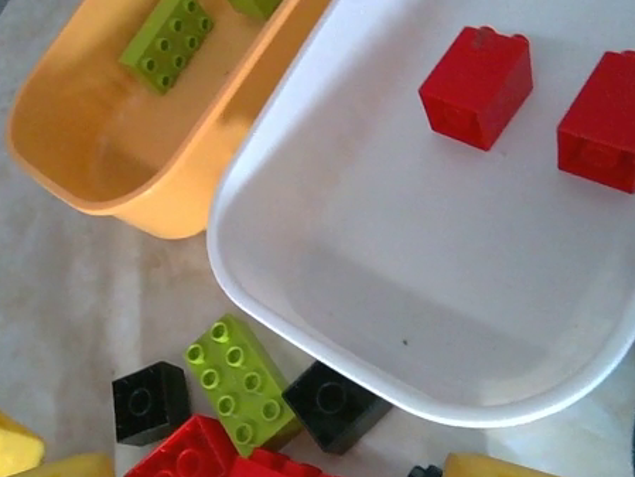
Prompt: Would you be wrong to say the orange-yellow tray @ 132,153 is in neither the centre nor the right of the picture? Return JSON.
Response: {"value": "no"}

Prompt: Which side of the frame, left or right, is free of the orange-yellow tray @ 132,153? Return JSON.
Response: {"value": "right"}

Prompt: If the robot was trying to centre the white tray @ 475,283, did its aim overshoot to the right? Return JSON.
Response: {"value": "no"}

